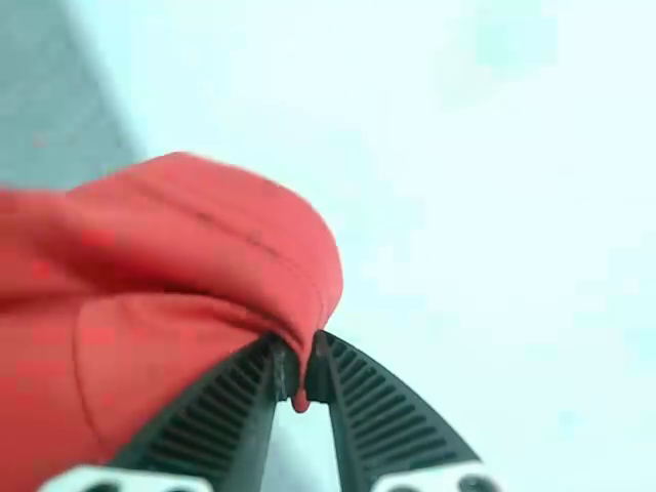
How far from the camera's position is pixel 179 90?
0.46 m

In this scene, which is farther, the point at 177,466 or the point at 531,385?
the point at 531,385

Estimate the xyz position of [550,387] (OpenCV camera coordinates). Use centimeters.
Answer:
(22.5, 14.9, 48.8)

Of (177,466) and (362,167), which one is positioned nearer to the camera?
(177,466)

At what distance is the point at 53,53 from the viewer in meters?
0.37

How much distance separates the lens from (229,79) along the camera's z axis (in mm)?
449

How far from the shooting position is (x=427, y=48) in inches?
16.05

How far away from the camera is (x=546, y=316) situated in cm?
46.7

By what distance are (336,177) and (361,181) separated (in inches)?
1.02

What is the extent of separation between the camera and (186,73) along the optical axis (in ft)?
1.49

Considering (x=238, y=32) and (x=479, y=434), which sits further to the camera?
(x=479, y=434)

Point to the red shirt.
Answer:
(155,297)

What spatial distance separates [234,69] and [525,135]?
281mm

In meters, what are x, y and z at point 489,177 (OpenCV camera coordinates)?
(0.148, -0.067, 0.449)

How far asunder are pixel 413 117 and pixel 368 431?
0.39 meters

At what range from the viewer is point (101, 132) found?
0.40m

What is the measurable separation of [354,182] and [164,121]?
0.21m

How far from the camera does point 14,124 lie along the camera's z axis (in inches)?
12.84
